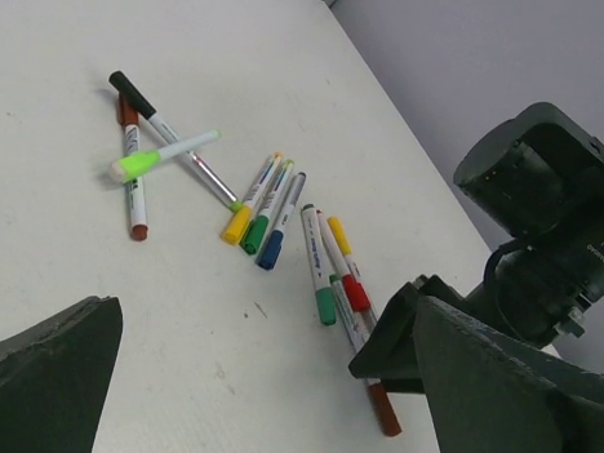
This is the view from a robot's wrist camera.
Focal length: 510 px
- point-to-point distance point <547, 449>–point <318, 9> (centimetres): 84.8
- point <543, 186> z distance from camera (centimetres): 30.0
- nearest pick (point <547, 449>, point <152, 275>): point <547, 449>
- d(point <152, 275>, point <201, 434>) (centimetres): 10.5
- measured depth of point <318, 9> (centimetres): 83.4
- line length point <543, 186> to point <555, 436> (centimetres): 25.0
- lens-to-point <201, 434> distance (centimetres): 28.6
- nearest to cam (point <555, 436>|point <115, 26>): point <555, 436>
